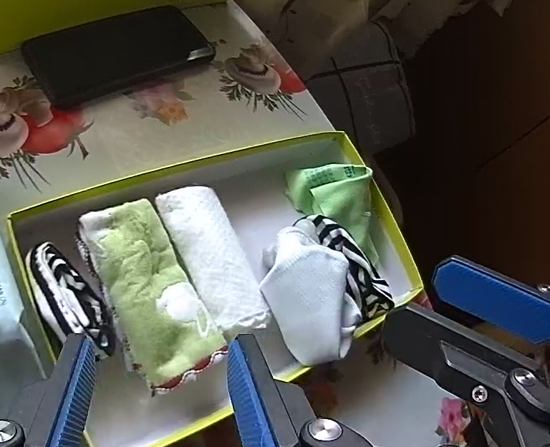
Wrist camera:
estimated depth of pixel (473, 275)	164 mm
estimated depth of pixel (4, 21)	263 mm
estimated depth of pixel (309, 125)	415 mm
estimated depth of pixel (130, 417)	233 mm
